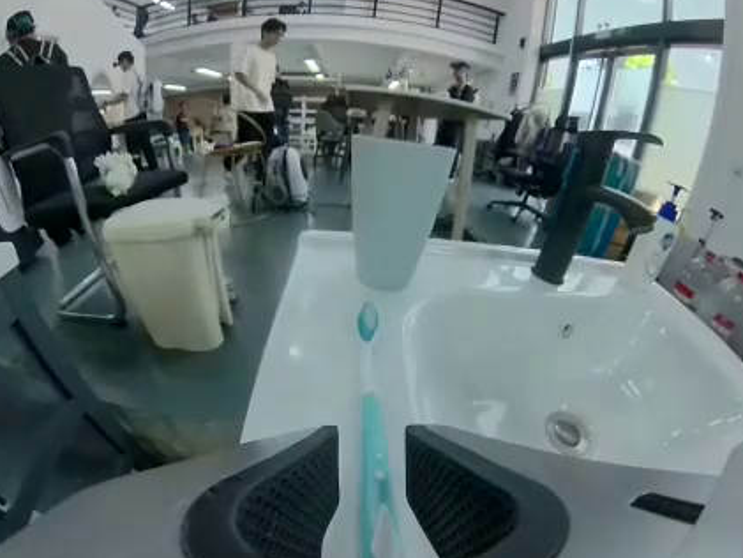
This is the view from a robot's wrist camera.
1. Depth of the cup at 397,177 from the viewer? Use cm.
approximately 17.3 centimeters
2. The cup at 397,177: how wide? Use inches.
approximately 2.5 inches
